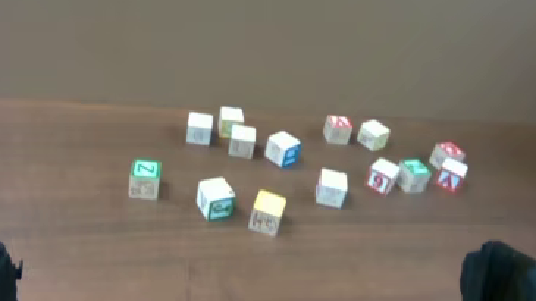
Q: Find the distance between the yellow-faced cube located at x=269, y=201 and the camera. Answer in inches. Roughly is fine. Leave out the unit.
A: 20
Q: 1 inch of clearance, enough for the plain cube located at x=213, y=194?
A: No.
